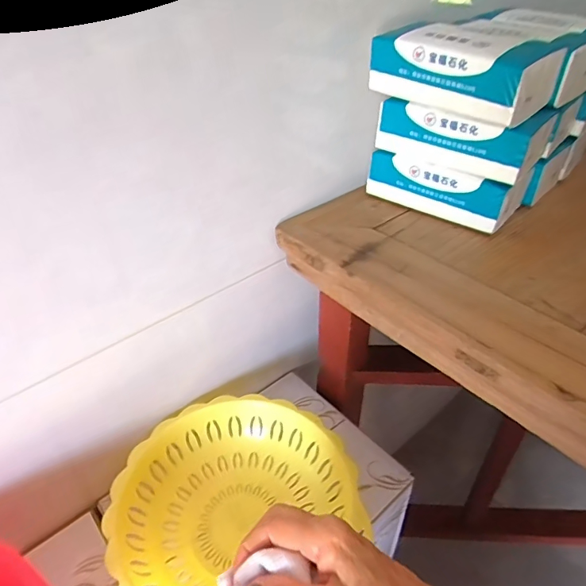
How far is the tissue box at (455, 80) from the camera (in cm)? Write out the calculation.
Edges: (372, 40), (553, 89)
Actual size ≈ 18.2 cm
Size in the image = √((553 − 372)² + (89 − 40)²) = 188 px
Focal length ≈ 460 px
Distance = focal length × actual size ÷ size in the image = 460 × 18.2 ÷ 188 = 44.5 cm
